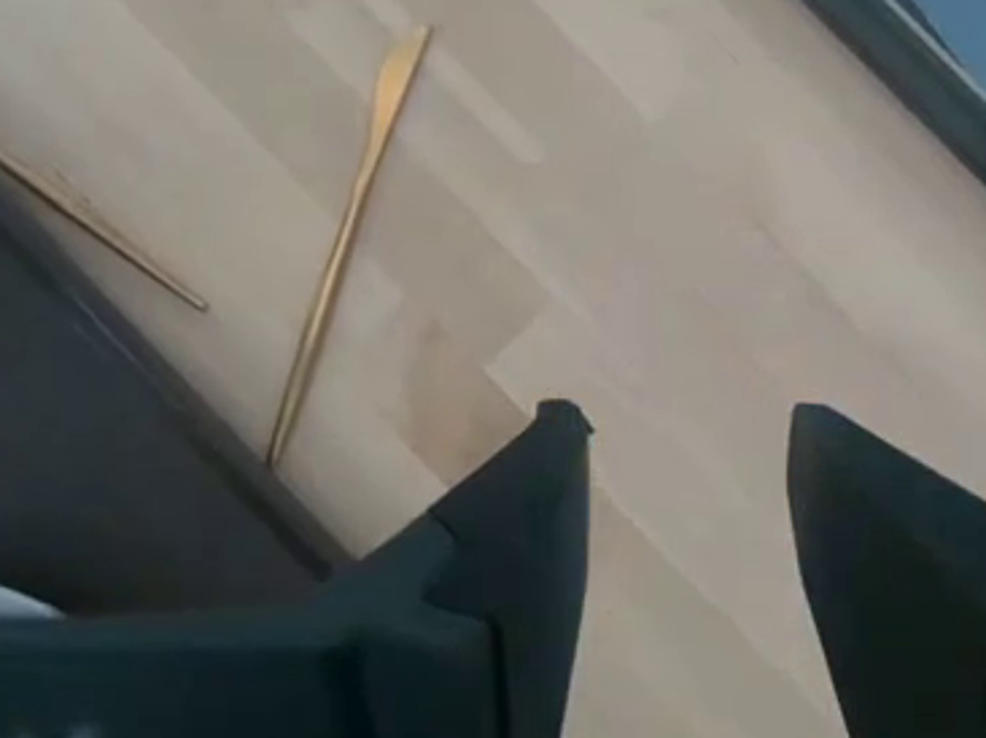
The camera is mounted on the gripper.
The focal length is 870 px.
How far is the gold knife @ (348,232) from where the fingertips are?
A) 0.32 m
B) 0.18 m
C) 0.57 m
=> A) 0.32 m
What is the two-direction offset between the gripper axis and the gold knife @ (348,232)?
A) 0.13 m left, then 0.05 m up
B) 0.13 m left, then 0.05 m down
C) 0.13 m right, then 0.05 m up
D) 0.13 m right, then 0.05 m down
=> B) 0.13 m left, then 0.05 m down
